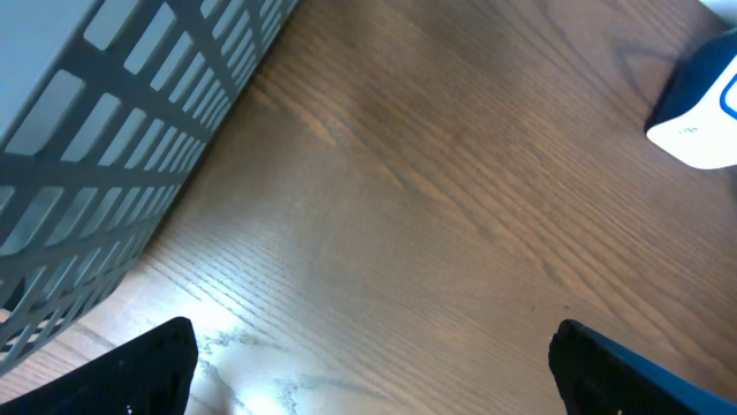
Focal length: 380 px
- What's the camera depth reading for the grey slatted basket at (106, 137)? Answer in a sentence.
- Along the camera's viewing axis, the grey slatted basket is 14.2 centimetres out.
- Horizontal and vertical move so the jaws point at the grey slatted basket? Answer in a sentence.
- The sideways and vertical offset from the gripper's axis to the grey slatted basket is 10.1 centimetres left and 3.4 centimetres up.
